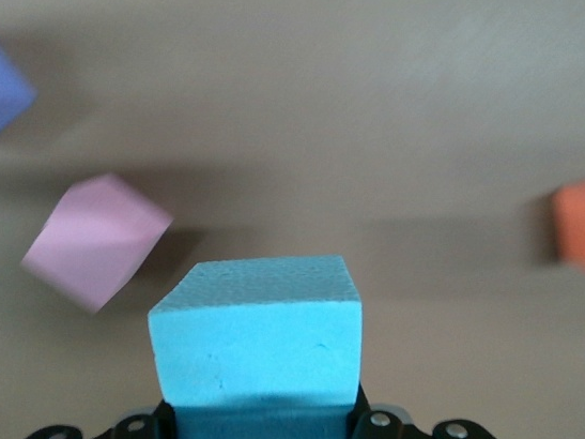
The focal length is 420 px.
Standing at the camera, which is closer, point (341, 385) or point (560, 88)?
point (341, 385)

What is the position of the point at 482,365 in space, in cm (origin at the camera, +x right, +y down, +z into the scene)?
(16.4, 12.6, 34.9)

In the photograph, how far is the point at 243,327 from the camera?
0.353ft

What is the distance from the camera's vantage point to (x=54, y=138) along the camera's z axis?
314mm

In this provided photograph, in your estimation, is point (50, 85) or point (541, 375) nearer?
point (50, 85)

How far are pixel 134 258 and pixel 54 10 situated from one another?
0.183 m

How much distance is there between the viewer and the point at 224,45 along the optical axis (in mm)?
294

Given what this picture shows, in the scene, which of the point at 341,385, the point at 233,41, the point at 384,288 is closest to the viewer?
the point at 341,385

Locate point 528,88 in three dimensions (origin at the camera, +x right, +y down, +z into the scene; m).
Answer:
(0.170, -0.094, 0.295)

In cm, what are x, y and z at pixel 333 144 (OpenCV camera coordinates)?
(3.0, -5.6, 30.8)

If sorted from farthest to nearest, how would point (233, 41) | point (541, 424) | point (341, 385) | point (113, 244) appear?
point (541, 424) > point (233, 41) > point (113, 244) > point (341, 385)

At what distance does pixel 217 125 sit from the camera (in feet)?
1.011

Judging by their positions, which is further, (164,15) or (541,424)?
(541,424)

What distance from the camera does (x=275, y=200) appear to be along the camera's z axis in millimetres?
320

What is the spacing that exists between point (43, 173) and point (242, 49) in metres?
0.180

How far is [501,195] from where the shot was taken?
313 millimetres

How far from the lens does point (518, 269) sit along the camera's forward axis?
327mm

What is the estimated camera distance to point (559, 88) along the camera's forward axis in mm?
294

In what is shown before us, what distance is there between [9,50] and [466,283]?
0.386 m

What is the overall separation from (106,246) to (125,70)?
0.128 metres

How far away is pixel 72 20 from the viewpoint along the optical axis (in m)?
0.293

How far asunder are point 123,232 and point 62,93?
121 mm

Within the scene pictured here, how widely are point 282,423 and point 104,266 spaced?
0.205 meters
